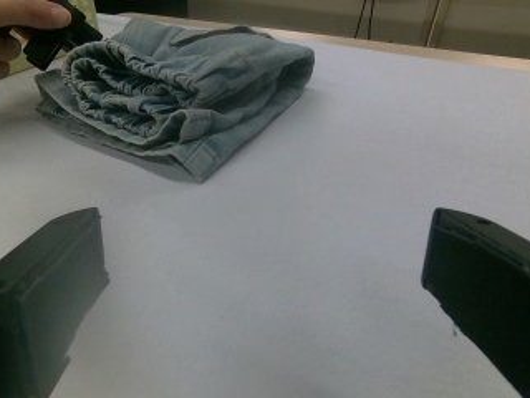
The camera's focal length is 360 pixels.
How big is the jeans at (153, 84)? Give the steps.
Real size ≈ 15.9 cm
Opposite edges: (67, 56), (268, 123)
Size in the image = √((268 − 67)² + (123 − 56)²) = 212 px
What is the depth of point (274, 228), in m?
0.195
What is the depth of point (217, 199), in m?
0.215
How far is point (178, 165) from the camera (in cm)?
24.3
